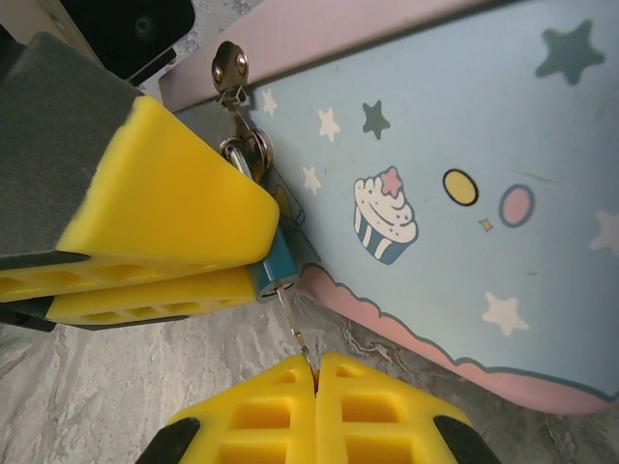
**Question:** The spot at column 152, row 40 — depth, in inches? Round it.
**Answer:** Depth: 5 inches.

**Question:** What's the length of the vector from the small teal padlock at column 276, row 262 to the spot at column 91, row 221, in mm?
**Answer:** roughly 40 millimeters

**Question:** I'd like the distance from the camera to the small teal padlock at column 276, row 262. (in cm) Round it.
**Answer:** I'd say 9 centimeters.

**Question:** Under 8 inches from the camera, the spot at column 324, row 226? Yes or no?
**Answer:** yes

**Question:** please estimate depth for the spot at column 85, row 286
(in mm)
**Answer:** The depth is 78 millimeters.

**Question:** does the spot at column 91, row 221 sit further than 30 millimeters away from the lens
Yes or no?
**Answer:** yes

